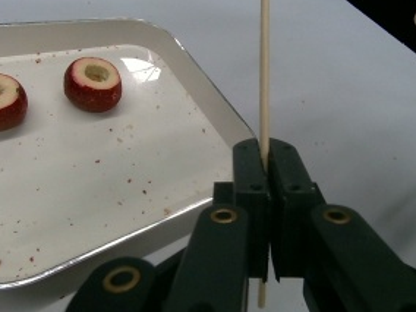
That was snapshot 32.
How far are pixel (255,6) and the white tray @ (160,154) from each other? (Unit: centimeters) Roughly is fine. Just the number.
24
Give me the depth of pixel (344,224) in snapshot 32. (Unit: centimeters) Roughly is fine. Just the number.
6
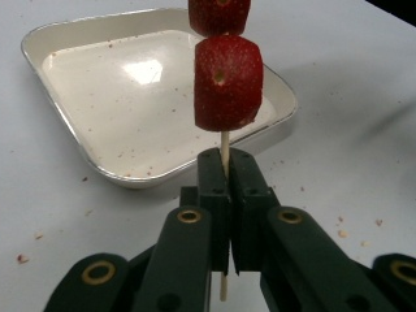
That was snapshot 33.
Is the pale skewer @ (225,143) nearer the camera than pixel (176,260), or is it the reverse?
pixel (176,260)
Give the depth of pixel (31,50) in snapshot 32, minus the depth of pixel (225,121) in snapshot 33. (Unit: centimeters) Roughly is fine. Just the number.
12
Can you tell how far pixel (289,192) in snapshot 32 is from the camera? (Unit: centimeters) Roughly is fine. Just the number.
7
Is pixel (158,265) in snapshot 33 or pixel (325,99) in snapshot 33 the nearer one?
pixel (158,265) in snapshot 33
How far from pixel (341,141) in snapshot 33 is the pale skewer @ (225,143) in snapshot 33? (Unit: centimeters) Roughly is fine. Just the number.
15
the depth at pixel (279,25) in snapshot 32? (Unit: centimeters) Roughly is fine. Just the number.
33
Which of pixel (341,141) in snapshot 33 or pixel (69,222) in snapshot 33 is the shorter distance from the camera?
pixel (69,222) in snapshot 33
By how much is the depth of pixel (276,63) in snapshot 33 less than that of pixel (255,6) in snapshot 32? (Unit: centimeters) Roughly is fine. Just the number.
8
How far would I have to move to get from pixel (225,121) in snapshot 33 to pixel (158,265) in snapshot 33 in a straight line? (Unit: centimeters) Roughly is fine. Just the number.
5
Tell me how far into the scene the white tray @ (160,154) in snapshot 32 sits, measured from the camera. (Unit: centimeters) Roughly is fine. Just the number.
18
